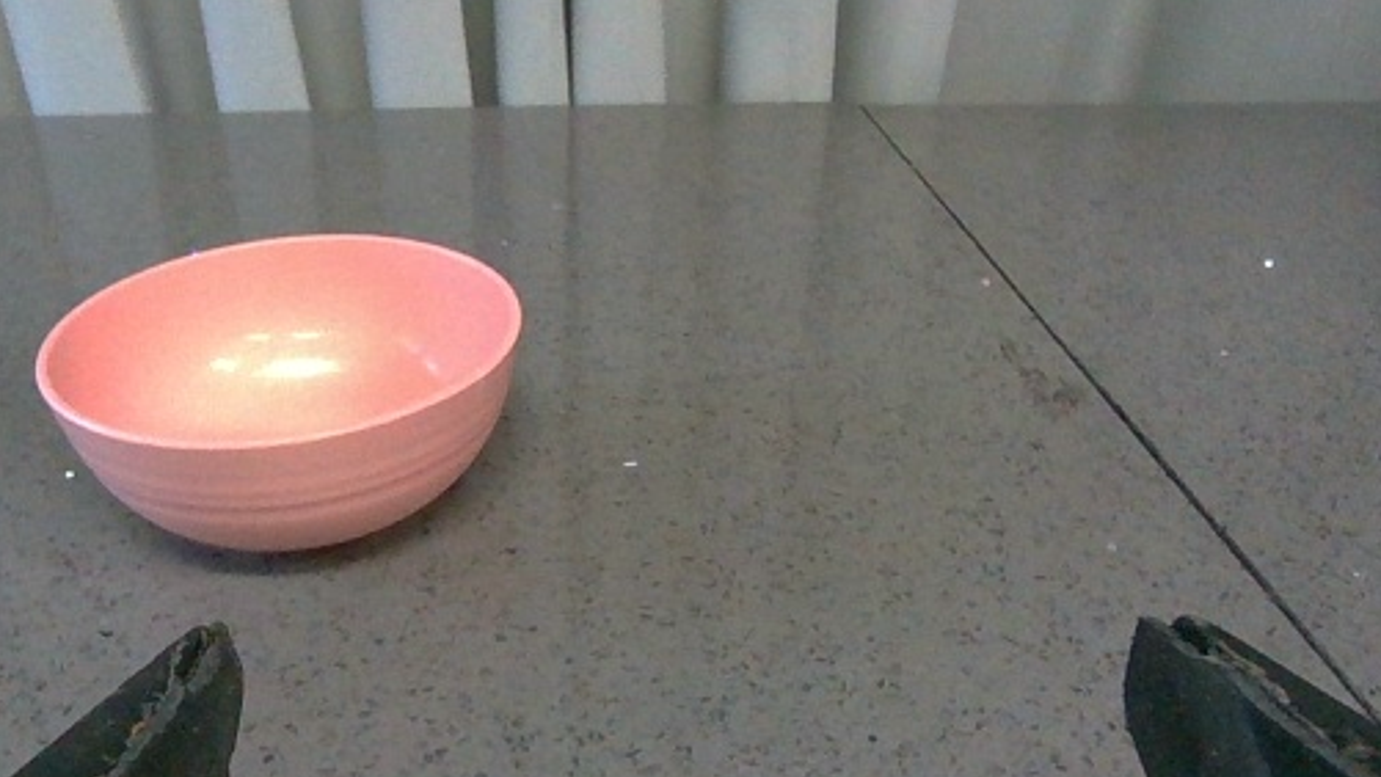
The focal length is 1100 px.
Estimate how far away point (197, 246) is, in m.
0.52
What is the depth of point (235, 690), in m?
0.10
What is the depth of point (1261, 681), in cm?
8.7
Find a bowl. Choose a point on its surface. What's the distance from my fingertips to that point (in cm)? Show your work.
Where the fingertips would meet: at (647, 648), depth: about 10.0 cm
Bowl: at (279, 392), depth: about 37.7 cm
Ahead = object depth - fingertip depth = 37.7 - 10.0 = 27.7 cm
Right of the fingertips: about -10.4 cm
Down from the fingertips: about -2.6 cm
Total distance = sqrt(ahead^2 + right^2 + down^2) = sqrt(27.7^2 + (-10.4)^2 + (-2.6)^2) = 29.7 cm
